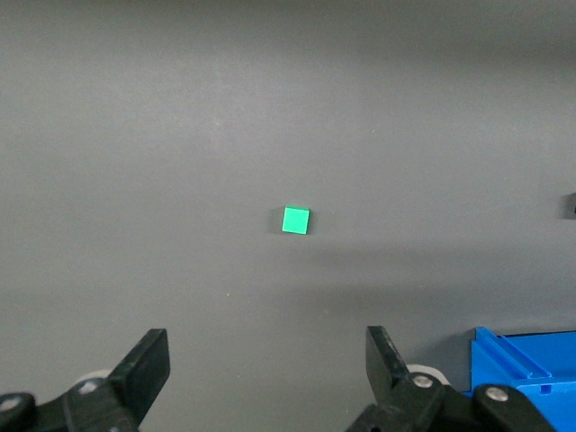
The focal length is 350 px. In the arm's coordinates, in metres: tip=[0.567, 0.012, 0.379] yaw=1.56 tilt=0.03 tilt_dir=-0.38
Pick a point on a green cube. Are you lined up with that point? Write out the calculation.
Green cube: at (297, 216)
Spot straight below the gripper: (287, 232)
Error right in the image ~ 0.016 m
Error up in the image ~ 0.024 m
Image right, in the arm's axes = (cos(yaw), sin(yaw)) = (cos(1.56), sin(1.56)) = (0.011, 1.000)
Image up, in the arm's axes = (-sin(yaw), cos(yaw)) = (-1.000, 0.011)
Move = error right * image right + error up * image up = 0.016 * (0.011, 1.000) + 0.024 * (-1.000, 0.011) = (-0.024, 0.016) m
New position = tip + move = (0.567, 0.012) + (-0.024, 0.016) = (0.543, 0.028) m
Length of the move = sqrt((-0.024)**2 + 0.016**2) = 0.029 m
Lined up (within 0.02 m)? 0.029 >= 0.02, so no
